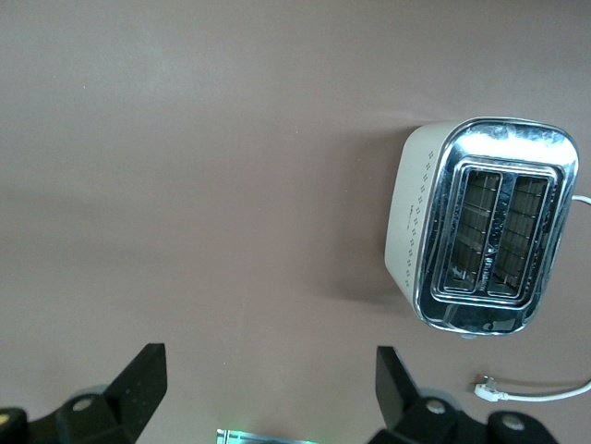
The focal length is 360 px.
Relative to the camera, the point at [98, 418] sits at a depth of 10.0 centimetres.
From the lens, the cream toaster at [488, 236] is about 40.2 centimetres away.
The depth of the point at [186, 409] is 65.6 centimetres.
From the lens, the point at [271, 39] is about 52.0 centimetres away.
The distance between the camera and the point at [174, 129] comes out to 54.7 centimetres.
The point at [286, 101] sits 53.8 centimetres from the camera.
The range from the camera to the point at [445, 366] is 63.0 centimetres.
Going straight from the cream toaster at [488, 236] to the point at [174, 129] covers 46.0 centimetres.
